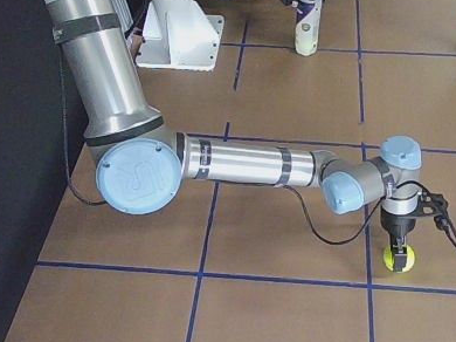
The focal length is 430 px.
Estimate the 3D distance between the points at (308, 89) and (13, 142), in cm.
81.9
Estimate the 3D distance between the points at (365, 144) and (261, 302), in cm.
53.2
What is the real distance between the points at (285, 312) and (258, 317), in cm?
6.2
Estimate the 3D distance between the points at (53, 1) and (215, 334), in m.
0.72
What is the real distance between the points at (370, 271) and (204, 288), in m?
0.39
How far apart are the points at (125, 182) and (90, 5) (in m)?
0.24
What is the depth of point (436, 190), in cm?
115.6
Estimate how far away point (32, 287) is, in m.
1.00
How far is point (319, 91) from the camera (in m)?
1.36
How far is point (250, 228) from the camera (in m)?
1.09
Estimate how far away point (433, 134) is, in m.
1.26
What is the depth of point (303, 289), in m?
1.00
